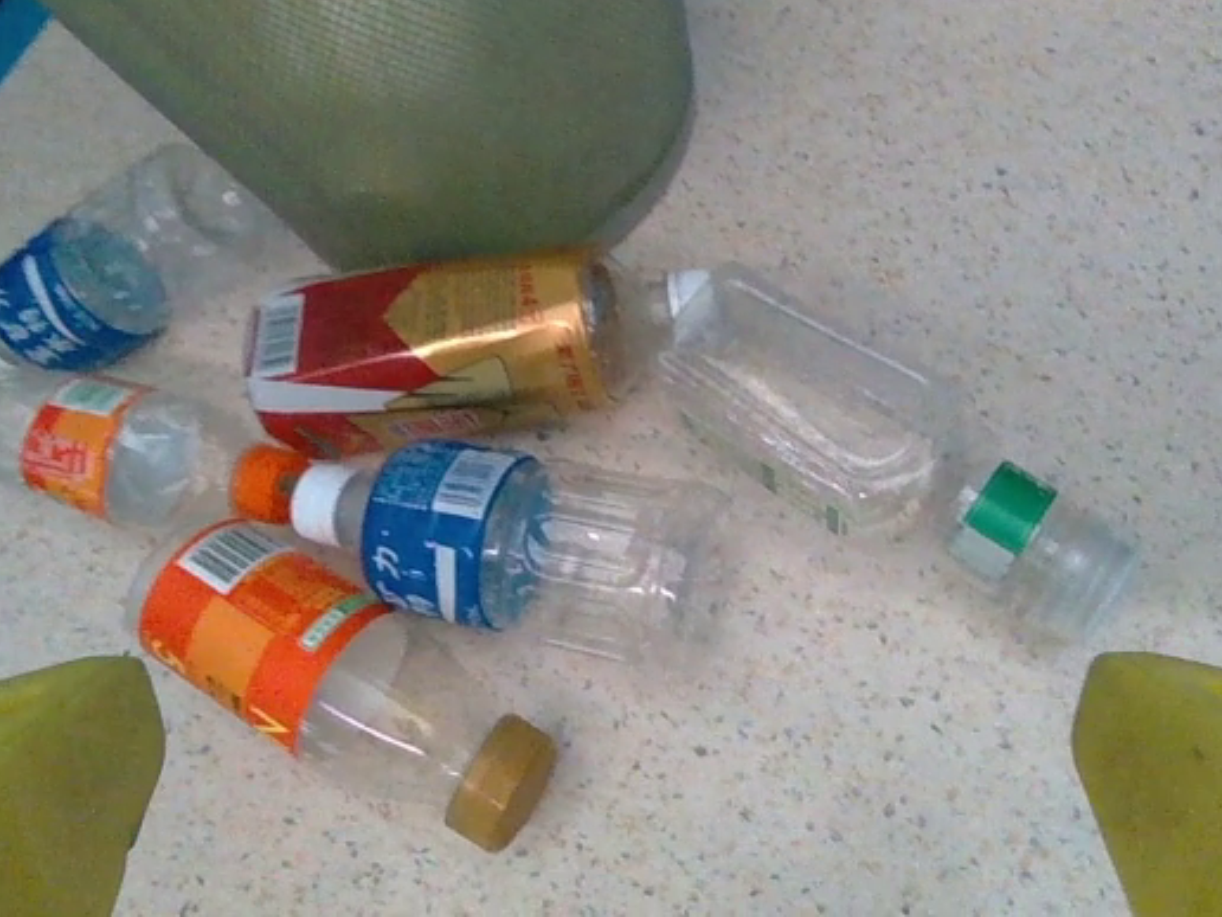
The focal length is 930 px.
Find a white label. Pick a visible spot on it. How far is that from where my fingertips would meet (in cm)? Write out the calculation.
Where the fingertips would meet: at (614, 702), depth ≈ 9.3 cm
White label: at (230, 550), depth ≈ 33.0 cm
Forward = object depth - fingertip depth = 33.0 - 9.3 = 23.7 cm
Right of the fingertips ≈ -13.3 cm
Down from the fingertips ≈ 3.4 cm
Straight-line distance = √(forward² + right² + down²) = √(23.7² + (-13.3)² + 3.4²) = 27.4 cm
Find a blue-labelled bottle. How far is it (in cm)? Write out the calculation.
Location: (166, 231)
Opposite edges: (69, 214), (153, 334)
Span in the image = √((153 - 69)² + (334 - 214)²) = 146 px
Actual span ≈ 6.6 cm
Depth = focal length × actual span / span in the image = 930 × 6.6 / 146 = 42.0 cm
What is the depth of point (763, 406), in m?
0.330
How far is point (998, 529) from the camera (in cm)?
27.9
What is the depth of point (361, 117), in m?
0.302
